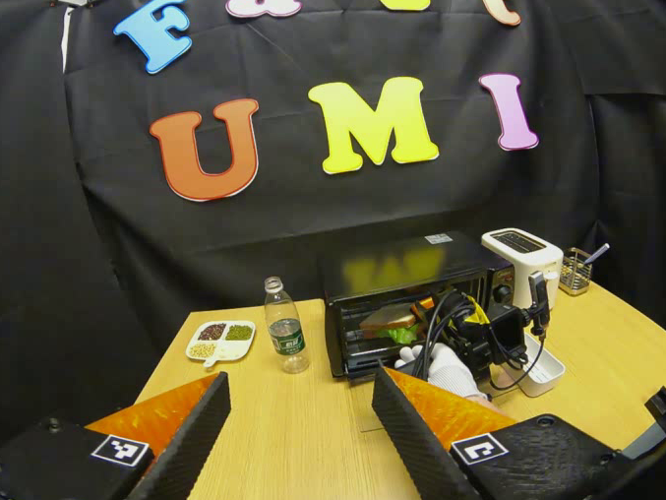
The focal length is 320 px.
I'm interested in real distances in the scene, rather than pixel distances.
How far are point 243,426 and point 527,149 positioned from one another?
43.29 inches

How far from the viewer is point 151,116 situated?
2.258 ft

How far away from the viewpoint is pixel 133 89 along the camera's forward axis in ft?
2.114

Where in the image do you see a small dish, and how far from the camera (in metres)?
(220, 340), 0.622 metres

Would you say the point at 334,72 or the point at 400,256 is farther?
the point at 334,72

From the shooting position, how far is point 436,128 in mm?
814

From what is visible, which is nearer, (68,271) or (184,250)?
(68,271)

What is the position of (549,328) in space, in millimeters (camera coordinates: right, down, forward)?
(449, 183, 516)

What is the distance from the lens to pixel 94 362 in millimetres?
631

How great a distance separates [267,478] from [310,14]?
1179 millimetres

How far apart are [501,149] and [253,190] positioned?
29.43 inches

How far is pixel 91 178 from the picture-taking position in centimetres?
67.7

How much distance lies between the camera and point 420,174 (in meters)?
0.833

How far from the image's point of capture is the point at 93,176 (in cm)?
67.8

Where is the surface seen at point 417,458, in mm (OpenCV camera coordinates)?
(31, 81, 83)

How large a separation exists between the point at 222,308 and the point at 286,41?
89.9cm

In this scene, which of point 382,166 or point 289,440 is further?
point 382,166

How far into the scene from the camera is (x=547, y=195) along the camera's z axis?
33.93 inches
